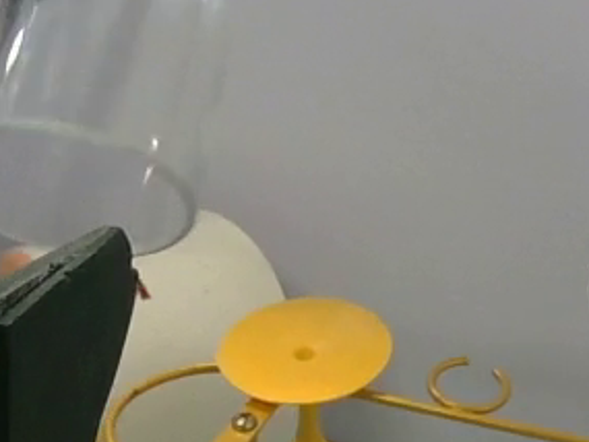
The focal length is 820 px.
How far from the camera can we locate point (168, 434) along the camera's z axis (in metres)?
0.61

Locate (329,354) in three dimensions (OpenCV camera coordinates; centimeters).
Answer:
(1.6, 5.8, 36.1)

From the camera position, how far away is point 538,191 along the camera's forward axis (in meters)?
0.63

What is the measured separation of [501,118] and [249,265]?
234 millimetres

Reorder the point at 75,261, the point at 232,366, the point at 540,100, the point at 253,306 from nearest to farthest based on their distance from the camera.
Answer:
the point at 75,261 → the point at 232,366 → the point at 540,100 → the point at 253,306

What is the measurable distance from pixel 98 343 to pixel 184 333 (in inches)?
19.06

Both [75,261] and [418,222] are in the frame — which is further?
[418,222]

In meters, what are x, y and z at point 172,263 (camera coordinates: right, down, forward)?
(-0.093, 0.032, 0.654)

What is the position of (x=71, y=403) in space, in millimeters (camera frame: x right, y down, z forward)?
(-33, 27, 130)

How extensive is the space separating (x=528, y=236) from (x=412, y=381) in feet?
0.63

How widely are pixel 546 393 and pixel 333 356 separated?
40.4 centimetres

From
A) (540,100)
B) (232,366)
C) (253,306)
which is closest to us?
(232,366)

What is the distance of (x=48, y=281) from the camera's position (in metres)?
0.13

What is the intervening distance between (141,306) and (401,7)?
11.94 inches

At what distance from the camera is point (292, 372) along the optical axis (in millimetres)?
351

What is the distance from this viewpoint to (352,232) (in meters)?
0.73

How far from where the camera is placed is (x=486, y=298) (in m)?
0.69

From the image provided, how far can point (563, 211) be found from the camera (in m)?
0.63

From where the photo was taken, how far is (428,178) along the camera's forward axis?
2.222 feet

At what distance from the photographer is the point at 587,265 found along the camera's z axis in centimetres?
63.4

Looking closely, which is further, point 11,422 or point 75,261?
point 75,261

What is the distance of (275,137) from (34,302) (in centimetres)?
62.6

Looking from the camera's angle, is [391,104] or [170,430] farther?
[391,104]
